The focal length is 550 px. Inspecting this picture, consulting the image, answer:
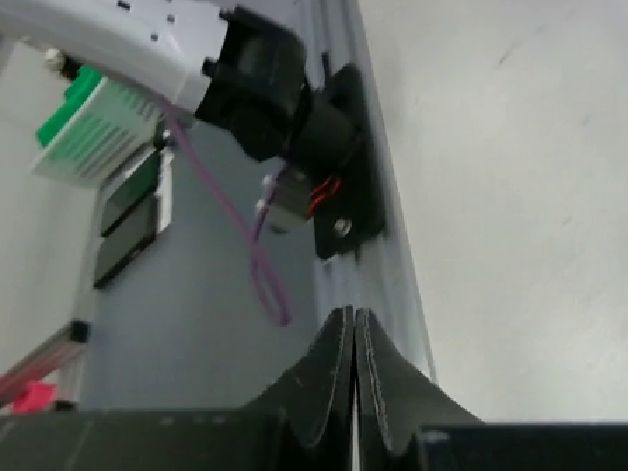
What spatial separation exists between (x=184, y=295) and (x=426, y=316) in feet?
1.09

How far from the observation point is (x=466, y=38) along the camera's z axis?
1.447 ft

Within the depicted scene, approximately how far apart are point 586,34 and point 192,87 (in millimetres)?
269

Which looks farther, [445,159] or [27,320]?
[27,320]

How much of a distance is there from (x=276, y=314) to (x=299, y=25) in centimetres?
36.6

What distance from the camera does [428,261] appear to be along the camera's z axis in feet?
1.27

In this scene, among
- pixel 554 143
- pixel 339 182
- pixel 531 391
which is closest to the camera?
pixel 531 391

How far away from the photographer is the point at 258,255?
0.53 metres

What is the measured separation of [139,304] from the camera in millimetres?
690

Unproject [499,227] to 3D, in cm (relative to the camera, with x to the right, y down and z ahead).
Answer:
(12.1, -0.5, 35.0)

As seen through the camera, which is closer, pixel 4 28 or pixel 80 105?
pixel 4 28

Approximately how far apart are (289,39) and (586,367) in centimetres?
29.7

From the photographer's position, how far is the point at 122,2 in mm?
360

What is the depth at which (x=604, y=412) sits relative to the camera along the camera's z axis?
0.26 meters

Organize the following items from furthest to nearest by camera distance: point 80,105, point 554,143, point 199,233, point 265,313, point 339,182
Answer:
1. point 80,105
2. point 199,233
3. point 265,313
4. point 339,182
5. point 554,143

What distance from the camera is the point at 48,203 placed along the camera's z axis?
251.5cm

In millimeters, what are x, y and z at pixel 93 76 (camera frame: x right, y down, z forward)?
(-322, -234, 828)

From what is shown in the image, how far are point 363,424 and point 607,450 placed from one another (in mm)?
46

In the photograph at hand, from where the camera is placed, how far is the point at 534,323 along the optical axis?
30.8cm

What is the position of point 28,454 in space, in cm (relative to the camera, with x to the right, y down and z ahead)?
(-1.7, 1.3, 3.4)

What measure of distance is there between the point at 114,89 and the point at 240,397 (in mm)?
505

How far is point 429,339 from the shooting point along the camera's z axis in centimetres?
36.0

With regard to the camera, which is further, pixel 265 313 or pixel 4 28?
pixel 265 313
